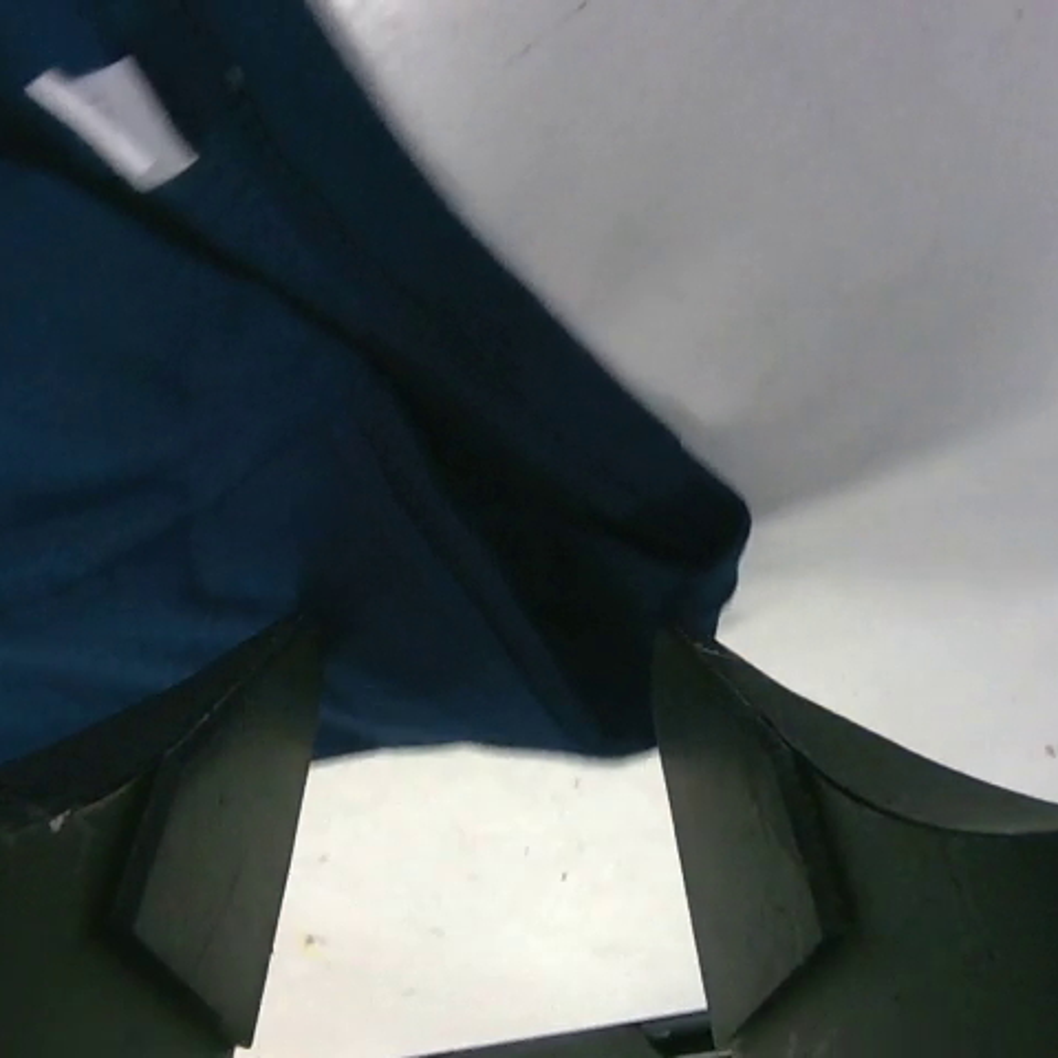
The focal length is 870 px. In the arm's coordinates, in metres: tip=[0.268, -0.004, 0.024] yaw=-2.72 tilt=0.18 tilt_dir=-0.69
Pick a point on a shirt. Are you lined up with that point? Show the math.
Shirt: at (530, 640)
Spot straight below the gripper: (487, 622)
Gap right in the picture ≈ 0.007 m
Gap up in the picture ≈ -0.003 m
Picture right, in the arm's axes = (cos(yaw), sin(yaw)) = (cos(-2.72), sin(-2.72)) = (-0.912, -0.409)
Picture up, in the arm's axes = (-sin(yaw), cos(yaw)) = (0.409, -0.912)
Move = gap right × picture right + gap up × picture up = 0.007 × (-0.912, -0.409) + (-0.003) × (0.409, -0.912) = (-0.008, 0.000) m
Goal = tip + move = (0.268, -0.004) + (-0.008, 0.000) = (0.260, -0.004) m
Length of the move = √((-0.008)² + 0.000²) = 0.008 m
Lined up (within 0.02 m)? 0.008 < 0.02, so yes
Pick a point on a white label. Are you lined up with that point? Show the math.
White label: at (111, 122)
Spot straight below the gripper: (487, 622)
Gap right in the picture ≈ -0.046 m
Gap up in the picture ≈ 0.080 m
Picture right, in the arm's axes = (cos(yaw), sin(yaw)) = (cos(-2.72), sin(-2.72)) = (-0.912, -0.409)
Picture up, in the arm's axes = (-sin(yaw), cos(yaw)) = (0.409, -0.912)
Move = gap right × picture right + gap up × picture up = -0.046 × (-0.912, -0.409) + 0.080 × (0.409, -0.912) = (0.075, -0.054) m
Goal = tip + move = (0.268, -0.004) + (0.075, -0.054) = (0.343, -0.058) m
Length of the move = √(0.075² + (-0.054)²) = 0.092 m
Lined up (within 0.02 m)? 0.092 ≥ 0.02, so no
